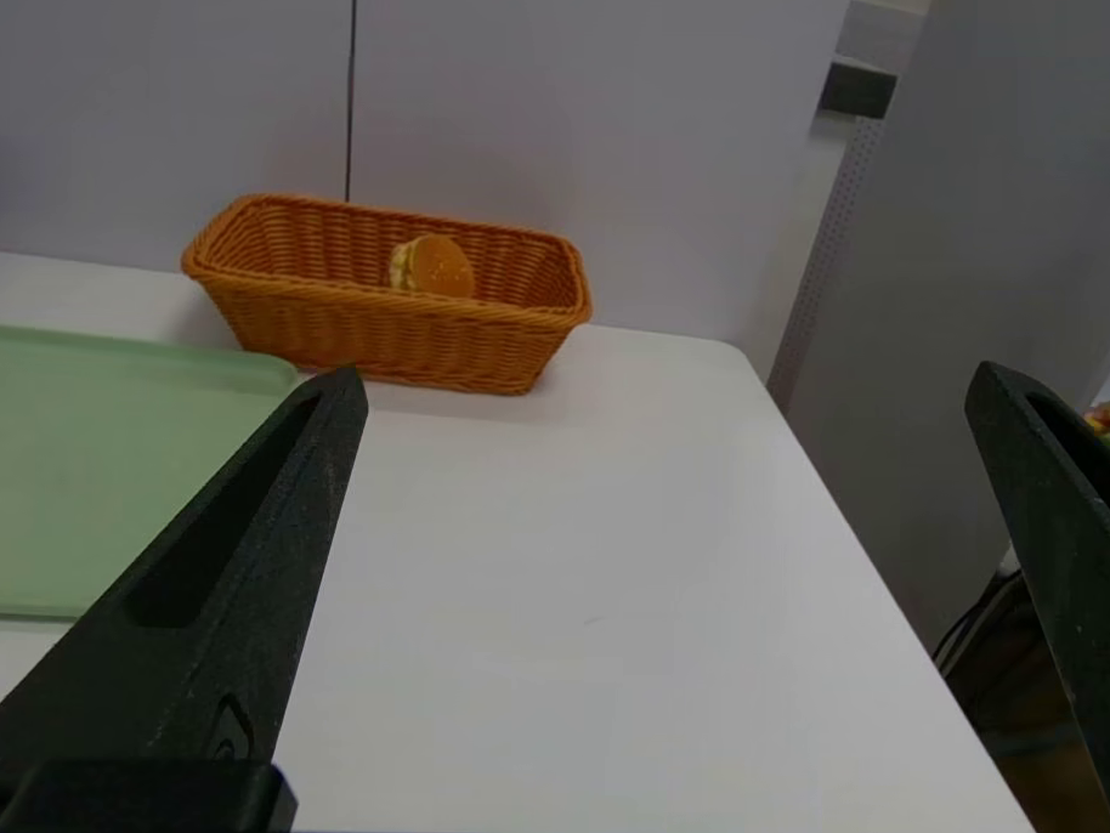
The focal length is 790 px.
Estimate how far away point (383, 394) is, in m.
0.60
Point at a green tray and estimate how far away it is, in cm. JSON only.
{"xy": [20, 445], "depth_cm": 46.7}
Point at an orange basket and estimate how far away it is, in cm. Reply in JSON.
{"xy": [289, 256], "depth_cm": 69.1}
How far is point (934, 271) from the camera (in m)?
0.97
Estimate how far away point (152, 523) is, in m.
0.43
